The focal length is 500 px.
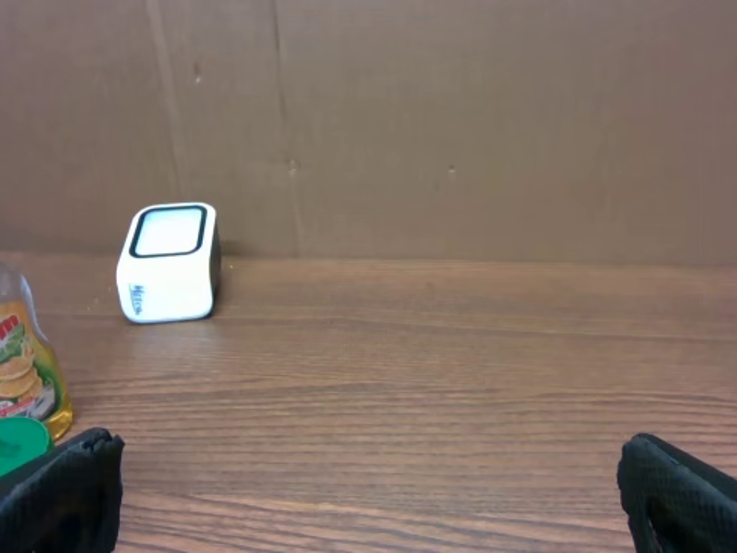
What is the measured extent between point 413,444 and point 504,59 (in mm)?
411

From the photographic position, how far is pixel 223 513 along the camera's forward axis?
0.30m

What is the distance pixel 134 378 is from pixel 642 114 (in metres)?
0.57

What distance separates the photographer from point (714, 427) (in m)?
0.35

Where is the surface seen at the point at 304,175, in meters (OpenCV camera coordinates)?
(-0.078, -0.123, 0.613)

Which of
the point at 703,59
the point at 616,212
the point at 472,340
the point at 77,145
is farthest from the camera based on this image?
the point at 77,145

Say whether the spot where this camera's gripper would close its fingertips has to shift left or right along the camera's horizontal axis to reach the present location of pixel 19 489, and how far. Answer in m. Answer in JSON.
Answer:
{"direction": "left", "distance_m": 0.051}

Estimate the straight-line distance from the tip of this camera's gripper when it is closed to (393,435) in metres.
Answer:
0.27

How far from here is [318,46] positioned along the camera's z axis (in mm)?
548

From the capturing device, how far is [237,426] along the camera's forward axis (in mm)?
369

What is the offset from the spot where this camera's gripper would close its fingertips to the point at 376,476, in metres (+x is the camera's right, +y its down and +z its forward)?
(0.003, 0.095, 0.227)

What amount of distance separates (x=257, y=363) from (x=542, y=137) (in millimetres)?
394

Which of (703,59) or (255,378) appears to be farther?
(703,59)

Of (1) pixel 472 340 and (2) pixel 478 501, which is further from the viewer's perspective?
(1) pixel 472 340

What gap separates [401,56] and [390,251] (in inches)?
9.09

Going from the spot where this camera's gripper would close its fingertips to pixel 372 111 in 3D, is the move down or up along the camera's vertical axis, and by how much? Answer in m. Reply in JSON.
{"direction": "up", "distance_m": 0.224}

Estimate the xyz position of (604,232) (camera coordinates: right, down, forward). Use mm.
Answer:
(286, -53, 594)

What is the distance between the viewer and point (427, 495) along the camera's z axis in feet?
1.01

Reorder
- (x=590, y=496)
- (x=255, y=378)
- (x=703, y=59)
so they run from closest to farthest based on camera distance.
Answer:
(x=590, y=496)
(x=255, y=378)
(x=703, y=59)

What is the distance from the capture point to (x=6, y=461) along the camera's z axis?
23.7cm

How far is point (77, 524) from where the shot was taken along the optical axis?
0.274 feet

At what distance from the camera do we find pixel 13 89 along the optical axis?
0.62 m

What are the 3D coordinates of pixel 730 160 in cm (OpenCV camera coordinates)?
(40.5, -13.0, 54.0)

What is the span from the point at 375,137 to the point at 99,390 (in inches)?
15.10

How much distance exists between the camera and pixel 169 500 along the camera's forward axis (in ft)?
1.02

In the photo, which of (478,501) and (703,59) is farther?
(703,59)

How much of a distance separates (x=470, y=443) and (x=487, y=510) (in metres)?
0.06
